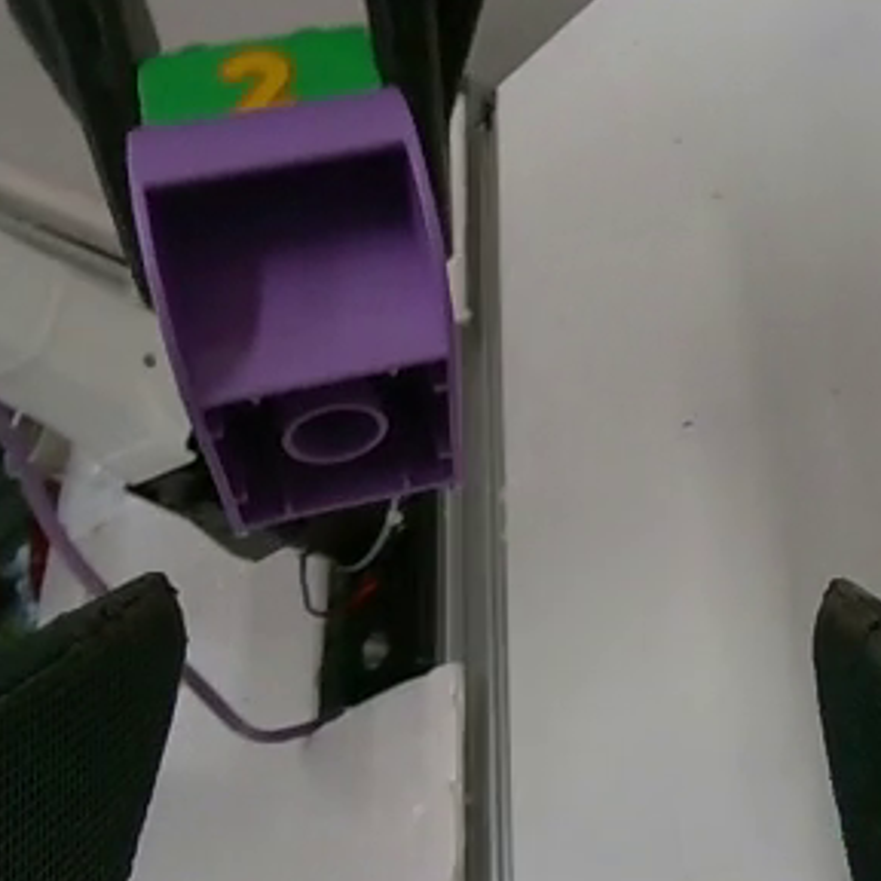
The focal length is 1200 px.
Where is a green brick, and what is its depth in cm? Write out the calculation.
Pixel: (185, 84)
Endpoints: (141, 92), (370, 53)
Size in the image = √((370 - 141)² + (92 - 53)²) = 232 px
Actual size ≈ 3.1 cm
Distance from the camera = focal length · actual size / size in the image = 1200 · 3.1 / 232 = 16.0 cm
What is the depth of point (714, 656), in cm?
46.3
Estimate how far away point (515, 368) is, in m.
0.636
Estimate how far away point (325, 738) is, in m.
0.644
